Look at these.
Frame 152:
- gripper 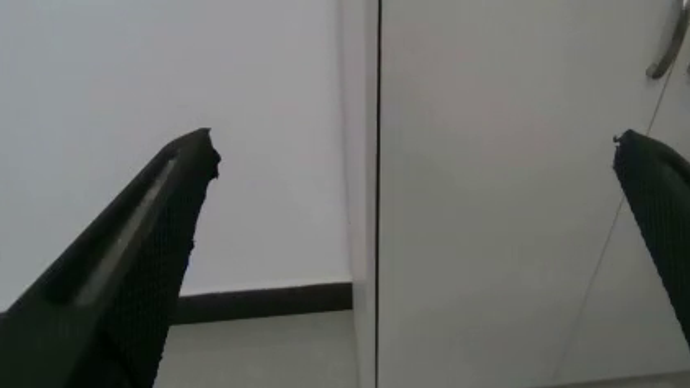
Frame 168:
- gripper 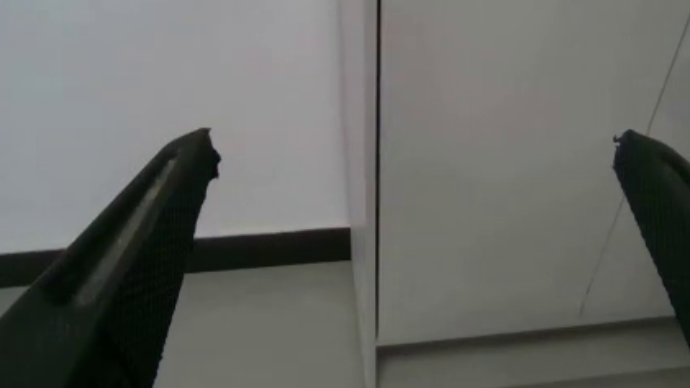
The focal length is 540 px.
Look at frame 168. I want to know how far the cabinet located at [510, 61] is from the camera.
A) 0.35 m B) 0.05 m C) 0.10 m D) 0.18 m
A)
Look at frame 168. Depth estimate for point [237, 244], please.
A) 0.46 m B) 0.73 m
B)
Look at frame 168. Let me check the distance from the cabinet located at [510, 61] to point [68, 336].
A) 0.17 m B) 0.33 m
B)
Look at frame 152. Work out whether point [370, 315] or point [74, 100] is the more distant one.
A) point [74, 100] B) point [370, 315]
A)
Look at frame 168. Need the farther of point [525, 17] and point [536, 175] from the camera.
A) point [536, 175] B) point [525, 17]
A)
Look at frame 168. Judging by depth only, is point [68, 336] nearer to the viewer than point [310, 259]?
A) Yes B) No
A)
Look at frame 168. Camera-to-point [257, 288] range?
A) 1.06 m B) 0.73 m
B)
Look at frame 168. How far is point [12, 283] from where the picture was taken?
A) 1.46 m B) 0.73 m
B)
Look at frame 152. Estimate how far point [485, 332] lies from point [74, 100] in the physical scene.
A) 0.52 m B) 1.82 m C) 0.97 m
A)
